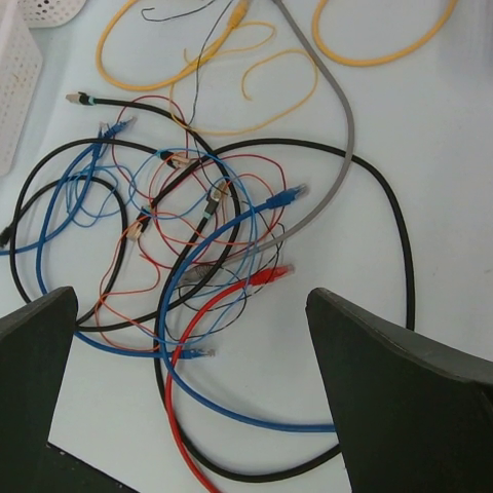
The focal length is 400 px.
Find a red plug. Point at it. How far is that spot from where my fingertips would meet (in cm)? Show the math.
Where the fingertips would meet: at (190, 294), depth ≈ 14.9 cm
Red plug: at (267, 276), depth ≈ 39.3 cm
Ahead = object depth - fingertip depth = 39.3 - 14.9 = 24.4 cm
Right of the fingertips ≈ 7.4 cm
Down from the fingertips ≈ 1.0 cm
Straight-line distance = √(ahead² + right² + down²) = √(24.4² + 7.4² + 1.0²) = 25.5 cm
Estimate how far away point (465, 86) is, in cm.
38.2
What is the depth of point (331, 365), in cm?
12.3
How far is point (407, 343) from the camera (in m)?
0.089
